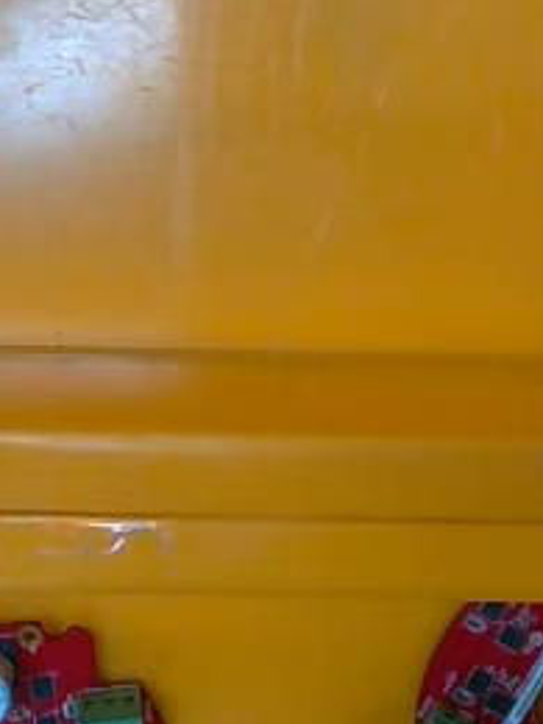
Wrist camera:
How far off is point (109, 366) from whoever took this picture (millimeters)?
243mm

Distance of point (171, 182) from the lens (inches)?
9.8in

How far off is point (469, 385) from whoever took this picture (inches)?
9.1in

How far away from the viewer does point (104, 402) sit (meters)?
0.212m

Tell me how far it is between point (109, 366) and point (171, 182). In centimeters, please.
4.3cm

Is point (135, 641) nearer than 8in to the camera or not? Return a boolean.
false

